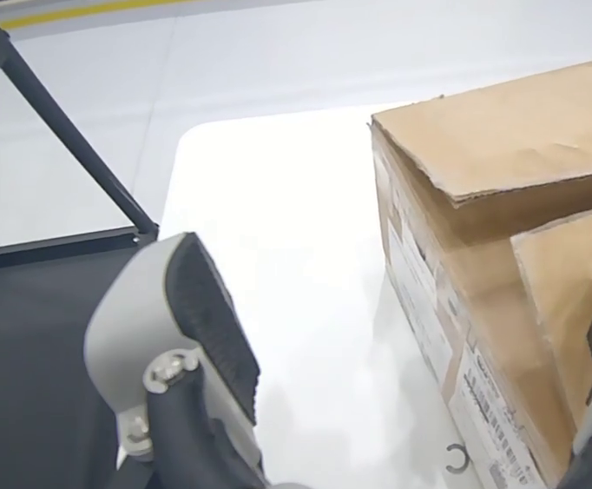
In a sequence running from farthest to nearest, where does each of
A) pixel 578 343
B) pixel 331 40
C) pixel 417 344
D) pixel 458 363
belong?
pixel 331 40 → pixel 417 344 → pixel 458 363 → pixel 578 343

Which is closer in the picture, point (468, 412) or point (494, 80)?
point (468, 412)

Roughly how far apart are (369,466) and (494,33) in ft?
6.048

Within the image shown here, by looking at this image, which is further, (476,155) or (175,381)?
(476,155)

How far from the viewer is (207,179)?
0.467 meters

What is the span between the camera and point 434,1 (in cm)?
179.6

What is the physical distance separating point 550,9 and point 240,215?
196.5 cm

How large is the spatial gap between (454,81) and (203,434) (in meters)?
1.642

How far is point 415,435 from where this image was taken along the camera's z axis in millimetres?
282

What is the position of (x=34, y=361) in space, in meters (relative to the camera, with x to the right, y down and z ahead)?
(-0.368, 0.168, 0.680)

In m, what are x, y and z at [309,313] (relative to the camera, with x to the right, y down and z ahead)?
(0.012, 0.058, 0.355)

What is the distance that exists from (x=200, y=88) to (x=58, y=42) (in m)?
0.824

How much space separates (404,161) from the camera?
0.660 feet

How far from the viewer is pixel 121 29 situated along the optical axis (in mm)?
2048

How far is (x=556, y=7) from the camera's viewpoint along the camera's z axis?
1.629 m

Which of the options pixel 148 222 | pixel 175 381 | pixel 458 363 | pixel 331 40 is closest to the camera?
pixel 175 381

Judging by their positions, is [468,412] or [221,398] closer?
[221,398]

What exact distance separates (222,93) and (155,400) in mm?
1687

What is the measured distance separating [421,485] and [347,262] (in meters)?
0.188

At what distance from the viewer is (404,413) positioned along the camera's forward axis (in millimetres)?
292

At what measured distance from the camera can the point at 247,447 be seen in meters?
0.094

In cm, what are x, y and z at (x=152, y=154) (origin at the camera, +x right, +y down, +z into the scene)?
(-46.3, -29.8, 151.5)

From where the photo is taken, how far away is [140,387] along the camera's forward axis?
0.308 feet
